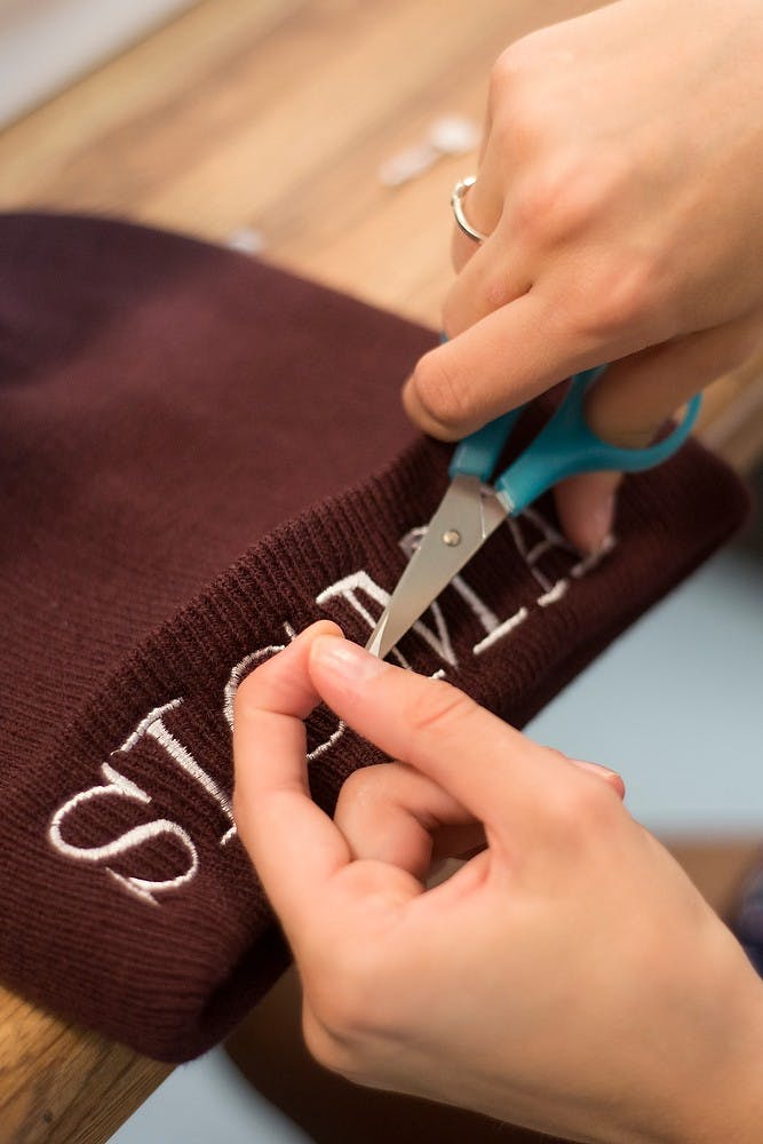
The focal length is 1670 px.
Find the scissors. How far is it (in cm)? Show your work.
Location: (508, 494)
Edge pixels: (366, 645), (698, 394)
Span in the image = √((698 − 366)² + (645 − 394)²) = 416 px
Physical span ≈ 9.3 cm
Depth = focal length × physical span / span in the image = 1670 × 9.3 / 416 = 37.3 cm
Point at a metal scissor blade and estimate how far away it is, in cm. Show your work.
Location: (439, 556)
Edge pixels: (373, 652), (487, 487)
Span in the image = √((487 − 373)² + (652 − 487)²) = 201 px
Physical span ≈ 4.4 cm
Depth = focal length × physical span / span in the image = 1670 × 4.4 / 201 = 36.6 cm
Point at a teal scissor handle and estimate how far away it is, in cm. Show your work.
Location: (561, 449)
Edge pixels: (451, 467), (693, 423)
Span in the image = √((693 − 451)² + (467 − 423)²) = 246 px
Physical span ≈ 5.6 cm
Depth = focal length × physical span / span in the image = 1670 × 5.6 / 246 = 38.0 cm
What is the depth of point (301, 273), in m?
0.467
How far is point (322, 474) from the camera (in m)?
0.411
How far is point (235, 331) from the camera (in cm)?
44.8
